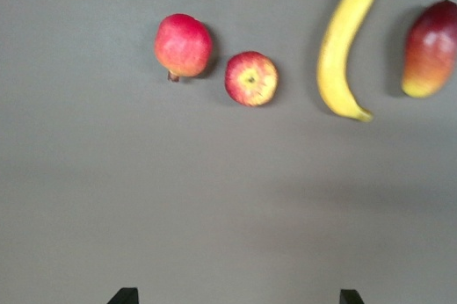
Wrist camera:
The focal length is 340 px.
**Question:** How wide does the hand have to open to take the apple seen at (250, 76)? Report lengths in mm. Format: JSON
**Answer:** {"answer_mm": 70}

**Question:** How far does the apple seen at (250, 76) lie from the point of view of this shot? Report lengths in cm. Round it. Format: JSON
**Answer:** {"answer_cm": 44}

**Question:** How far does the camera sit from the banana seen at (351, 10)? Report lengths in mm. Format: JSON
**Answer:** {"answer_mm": 438}

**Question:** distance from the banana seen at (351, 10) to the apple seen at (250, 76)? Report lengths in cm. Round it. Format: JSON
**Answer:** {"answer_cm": 16}

